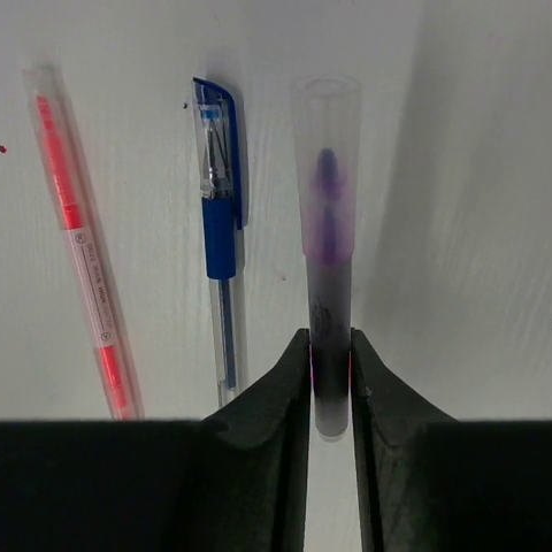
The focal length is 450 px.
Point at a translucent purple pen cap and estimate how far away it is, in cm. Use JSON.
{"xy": [327, 102], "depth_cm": 14.3}
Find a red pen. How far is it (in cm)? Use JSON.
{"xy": [47, 112], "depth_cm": 15.5}
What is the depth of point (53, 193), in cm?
16.4
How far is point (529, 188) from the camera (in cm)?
14.9
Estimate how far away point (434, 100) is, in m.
0.14
